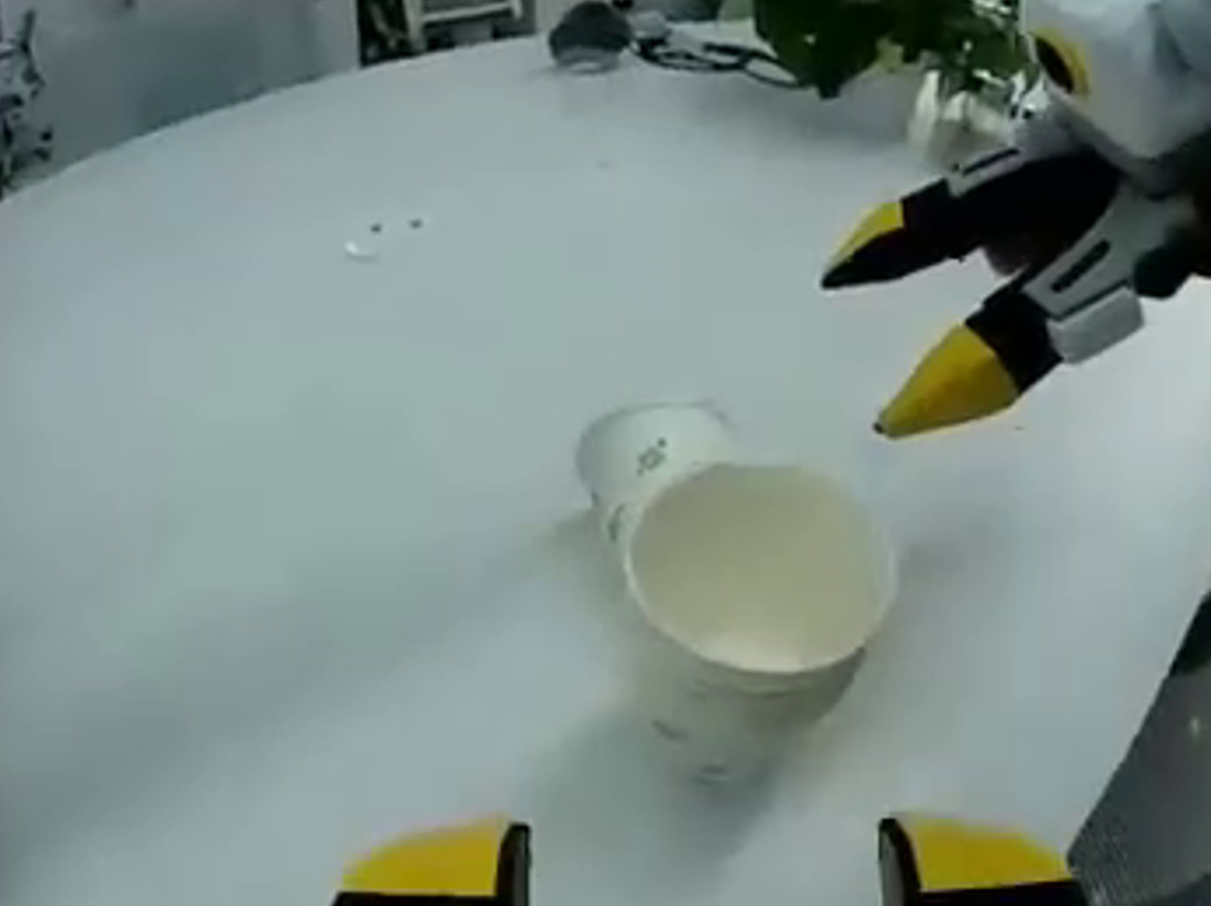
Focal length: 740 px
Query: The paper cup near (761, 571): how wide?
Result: 8.5 cm.
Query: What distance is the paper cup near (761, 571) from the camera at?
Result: 21.3 cm.
